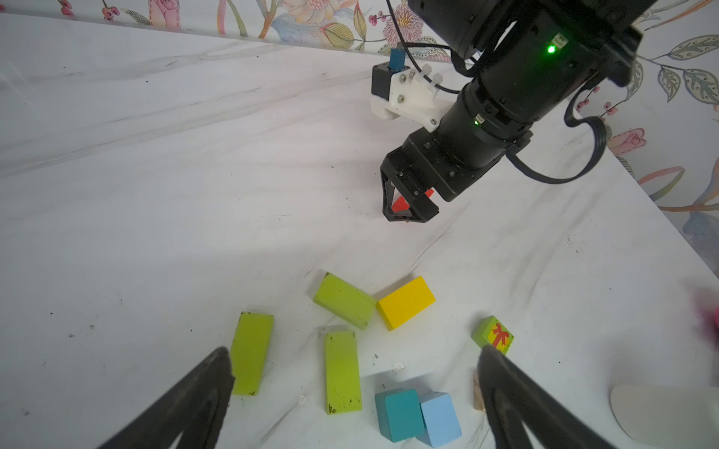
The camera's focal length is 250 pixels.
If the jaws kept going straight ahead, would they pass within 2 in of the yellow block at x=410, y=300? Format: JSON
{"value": false}
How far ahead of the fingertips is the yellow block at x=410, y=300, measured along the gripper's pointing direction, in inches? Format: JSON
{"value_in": 5.7}
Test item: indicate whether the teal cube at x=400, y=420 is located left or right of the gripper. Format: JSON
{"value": "right"}
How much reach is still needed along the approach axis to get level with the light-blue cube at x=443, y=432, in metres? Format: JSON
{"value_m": 0.050}
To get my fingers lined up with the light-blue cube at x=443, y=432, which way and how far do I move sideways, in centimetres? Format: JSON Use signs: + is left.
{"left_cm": -7.3}
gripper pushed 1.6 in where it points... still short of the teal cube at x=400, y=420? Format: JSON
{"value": true}
